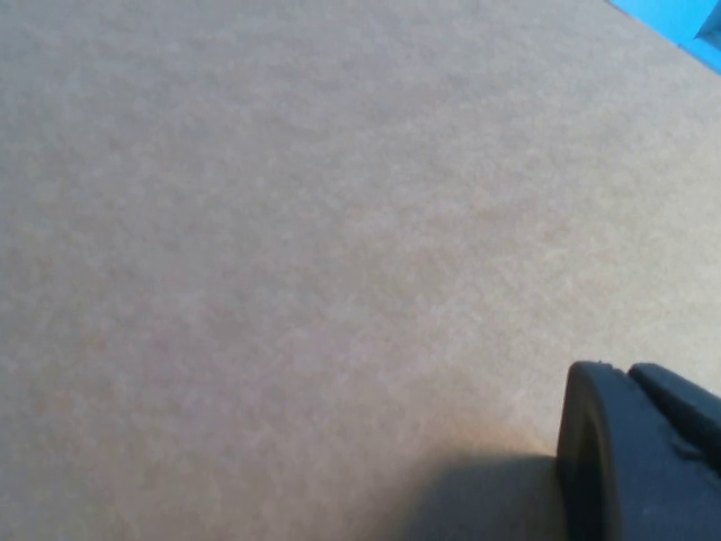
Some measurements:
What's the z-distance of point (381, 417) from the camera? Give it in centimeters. I'd say 13.4 centimeters.
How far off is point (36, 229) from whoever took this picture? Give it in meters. Looks like 0.141 meters.
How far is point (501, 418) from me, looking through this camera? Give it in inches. 5.6 inches, roughly.
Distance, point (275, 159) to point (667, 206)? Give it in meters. About 0.125 meters apart.
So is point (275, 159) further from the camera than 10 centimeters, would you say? Yes.
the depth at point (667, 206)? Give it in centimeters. About 21.6 centimeters from the camera.
